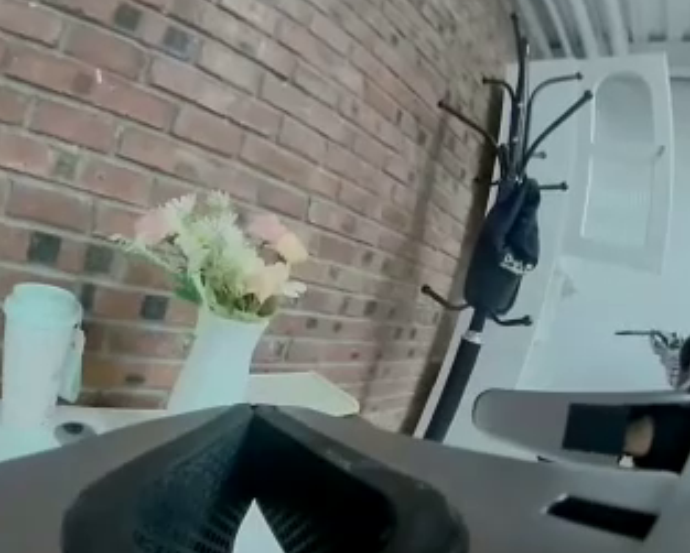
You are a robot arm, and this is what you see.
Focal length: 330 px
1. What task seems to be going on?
No clear task can be made out, as the gripper isn't visibly holding anything.
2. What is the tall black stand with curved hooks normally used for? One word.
Hanging
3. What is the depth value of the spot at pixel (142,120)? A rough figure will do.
37 centimeters
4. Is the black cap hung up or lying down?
Hung up
